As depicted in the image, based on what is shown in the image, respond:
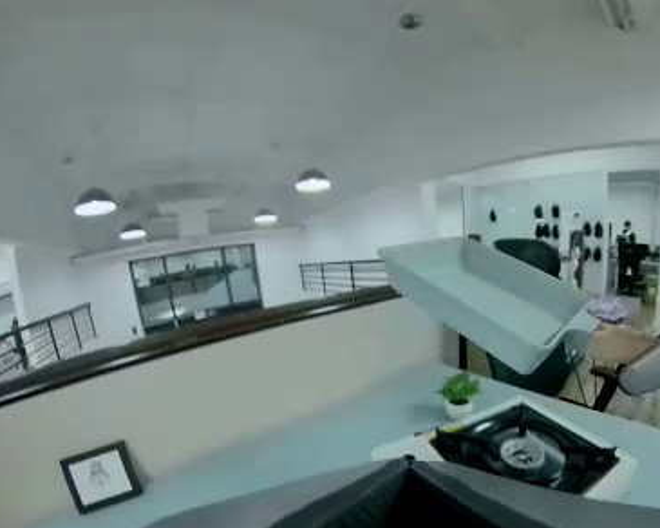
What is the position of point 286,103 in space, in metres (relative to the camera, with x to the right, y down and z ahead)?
(-0.698, -2.327, 3.971)

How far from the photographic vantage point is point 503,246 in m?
0.866

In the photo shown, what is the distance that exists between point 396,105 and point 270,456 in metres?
4.644

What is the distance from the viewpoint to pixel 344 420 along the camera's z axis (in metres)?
0.593

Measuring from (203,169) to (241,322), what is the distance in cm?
569.7

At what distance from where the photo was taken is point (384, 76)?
11.437 ft

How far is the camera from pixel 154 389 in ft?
1.602

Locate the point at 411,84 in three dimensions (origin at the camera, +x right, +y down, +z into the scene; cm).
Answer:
(102.3, -266.6, 367.1)

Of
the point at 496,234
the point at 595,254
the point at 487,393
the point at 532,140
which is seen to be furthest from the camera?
the point at 496,234

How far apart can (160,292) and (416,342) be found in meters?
7.192

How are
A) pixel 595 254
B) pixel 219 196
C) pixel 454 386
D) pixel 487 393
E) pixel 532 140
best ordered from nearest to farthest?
pixel 454 386 → pixel 487 393 → pixel 532 140 → pixel 595 254 → pixel 219 196

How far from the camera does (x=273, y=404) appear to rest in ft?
1.978

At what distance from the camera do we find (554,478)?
0.204 m

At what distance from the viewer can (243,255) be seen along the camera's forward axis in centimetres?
744.6

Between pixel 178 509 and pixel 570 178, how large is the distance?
550.4 cm

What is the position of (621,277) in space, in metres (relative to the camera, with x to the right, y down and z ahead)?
(5.487, -0.072, 3.439)

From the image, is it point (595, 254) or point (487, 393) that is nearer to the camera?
point (487, 393)

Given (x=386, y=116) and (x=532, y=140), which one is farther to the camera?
(x=386, y=116)

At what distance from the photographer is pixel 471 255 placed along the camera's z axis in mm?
352

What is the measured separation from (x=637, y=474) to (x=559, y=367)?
793 millimetres

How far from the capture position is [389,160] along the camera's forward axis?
4.459 metres

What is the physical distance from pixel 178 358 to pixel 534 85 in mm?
3751

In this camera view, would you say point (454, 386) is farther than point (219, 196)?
No
